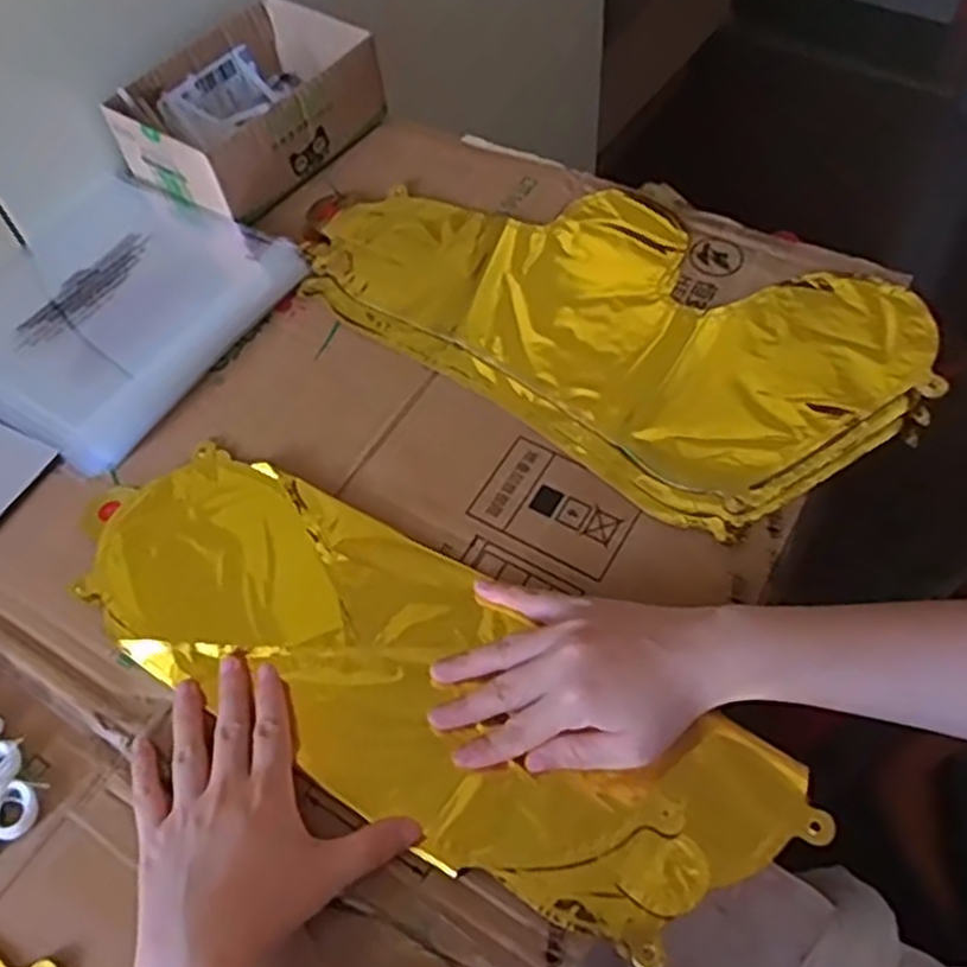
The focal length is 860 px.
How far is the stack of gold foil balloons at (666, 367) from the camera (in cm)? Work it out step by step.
Opposite edges: (310, 219), (922, 423)
Real span: about 44.4 cm
Apparent span = sqrt((922 - 310)^2 + (423 - 219)^2) = 645 px
Distance from the camera = focal length * real span / apparent span = 860 * 44.4 / 645 = 59.2 cm
